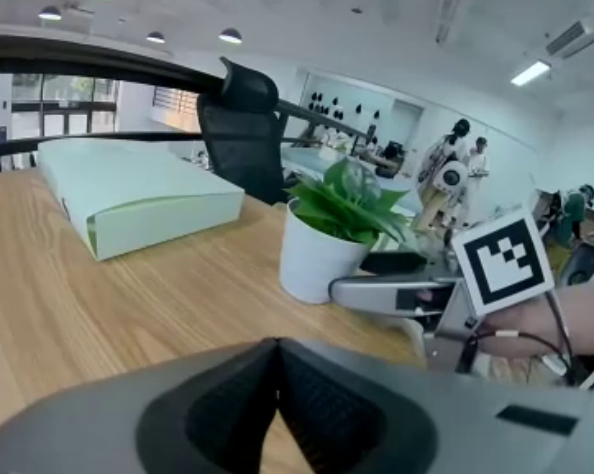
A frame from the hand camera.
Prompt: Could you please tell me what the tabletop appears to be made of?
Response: The tabletop appears to be made of wood or a wood-look laminate.

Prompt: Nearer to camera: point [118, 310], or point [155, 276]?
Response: point [118, 310]

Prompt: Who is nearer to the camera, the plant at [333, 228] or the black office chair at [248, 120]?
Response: the plant

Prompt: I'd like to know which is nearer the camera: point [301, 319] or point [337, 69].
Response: point [301, 319]

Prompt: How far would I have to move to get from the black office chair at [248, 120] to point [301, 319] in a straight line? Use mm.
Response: 821 mm

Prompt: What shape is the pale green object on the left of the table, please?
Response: A flat rectangular box

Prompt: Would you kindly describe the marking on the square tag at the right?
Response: It has a blocky black-and-white pattern, with white squares inside a black border.

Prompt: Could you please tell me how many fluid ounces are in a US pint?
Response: There are 16 US fluid ounces in a US pint.

